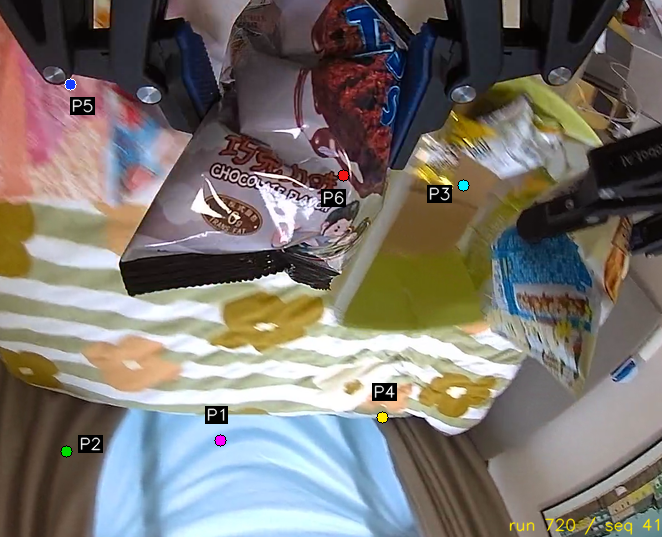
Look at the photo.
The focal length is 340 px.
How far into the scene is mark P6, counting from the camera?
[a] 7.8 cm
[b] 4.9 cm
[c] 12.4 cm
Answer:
[a] 7.8 cm
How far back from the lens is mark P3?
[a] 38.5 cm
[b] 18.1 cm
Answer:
[a] 38.5 cm
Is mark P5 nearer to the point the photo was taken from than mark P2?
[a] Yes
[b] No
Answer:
[a] Yes
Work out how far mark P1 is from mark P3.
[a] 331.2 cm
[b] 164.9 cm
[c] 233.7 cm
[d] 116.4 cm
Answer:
[d] 116.4 cm
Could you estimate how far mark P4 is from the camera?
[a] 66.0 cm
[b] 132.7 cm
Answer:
[b] 132.7 cm
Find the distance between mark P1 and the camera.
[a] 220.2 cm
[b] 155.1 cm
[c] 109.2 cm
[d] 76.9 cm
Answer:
[c] 109.2 cm
